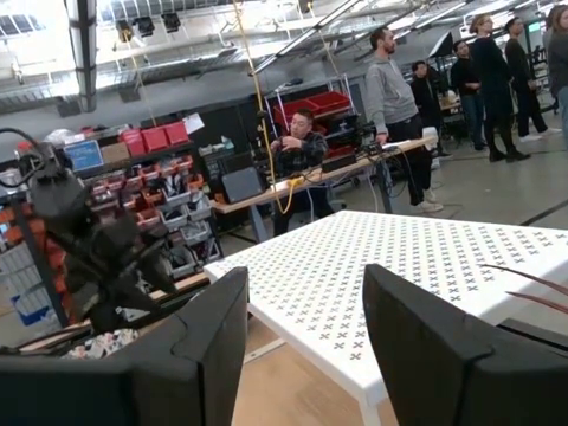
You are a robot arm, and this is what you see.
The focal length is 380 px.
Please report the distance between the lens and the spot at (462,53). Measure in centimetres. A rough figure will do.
406 centimetres
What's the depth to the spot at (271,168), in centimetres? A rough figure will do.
271 centimetres
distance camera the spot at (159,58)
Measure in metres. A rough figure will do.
4.25 metres
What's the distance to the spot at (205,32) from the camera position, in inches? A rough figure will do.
169 inches
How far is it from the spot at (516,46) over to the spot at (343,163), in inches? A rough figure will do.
102 inches
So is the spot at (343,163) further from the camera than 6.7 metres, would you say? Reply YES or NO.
NO
